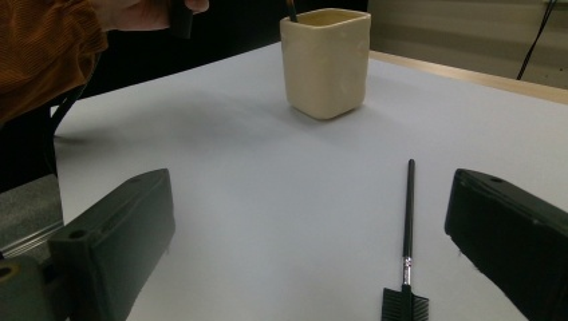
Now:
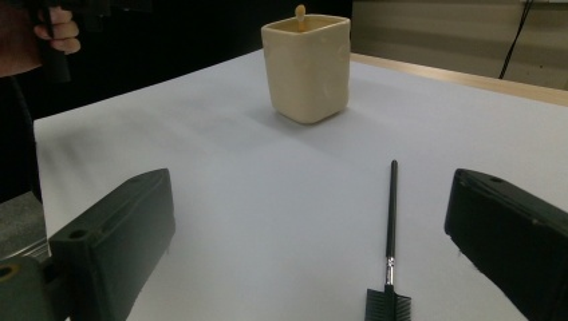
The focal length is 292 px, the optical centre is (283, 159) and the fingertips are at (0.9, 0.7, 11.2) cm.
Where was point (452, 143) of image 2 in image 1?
[470, 143]
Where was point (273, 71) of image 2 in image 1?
[290, 65]
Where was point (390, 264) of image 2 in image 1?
[407, 264]
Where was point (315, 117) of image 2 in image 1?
[331, 113]
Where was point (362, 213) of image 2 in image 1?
[378, 211]
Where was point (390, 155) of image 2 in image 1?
[407, 154]
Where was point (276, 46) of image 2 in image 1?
[294, 39]
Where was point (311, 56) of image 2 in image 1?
[329, 51]
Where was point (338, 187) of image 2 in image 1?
[353, 185]
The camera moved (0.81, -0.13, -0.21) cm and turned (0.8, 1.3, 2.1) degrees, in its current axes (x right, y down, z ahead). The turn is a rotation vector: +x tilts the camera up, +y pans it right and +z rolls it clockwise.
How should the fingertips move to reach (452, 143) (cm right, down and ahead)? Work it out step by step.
In image 1: (470, 143)
Lens distortion: small
With the camera's turn undone = (470, 143) rotated by (-0.8, -1.3, -2.1) degrees = (460, 141)
Parallax in x = 460 - 452 = 8 px, too small to triangulate
Estimated depth ≈ 29.5 cm
Right of the camera = (x - centre x) * depth / focal length = (452 - 283) * 29.5 / 292 = 17.1 cm
Down from the camera = (y - centre y) * depth / focal length = (143 - 159) * 29.5 / 292 = -1.6 cm
From the fingertips = (right, down, depth) - fingertips = (17.1, -1.6, 29.5) - (0.9, 0.7, 11.2) = (16.2, -2.3, 18.3) cm
Between the fingers? no
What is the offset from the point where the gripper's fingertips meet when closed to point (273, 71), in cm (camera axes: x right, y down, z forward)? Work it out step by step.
In image 1: (290, 65)
Lens distortion: small
With the camera's turn undone = (290, 65) rotated by (-0.8, -1.3, -2.1) degrees = (280, 69)
Parallax in x = 280 - 273 = 7 px, too small to triangulate
Estimated depth ≈ 34.9 cm
Right of the camera = (x - centre x) * depth / focal length = (273 - 283) * 34.9 / 292 = -1.2 cm
Down from the camera = (y - centre y) * depth / focal length = (71 - 159) * 34.9 / 292 = -10.5 cm
From the fingertips = (right, down, depth) - fingertips = (-1.2, -10.5, 34.9) - (0.9, 0.7, 11.2) = (-2.1, -11.2, 23.7) cm
Between the fingers? no
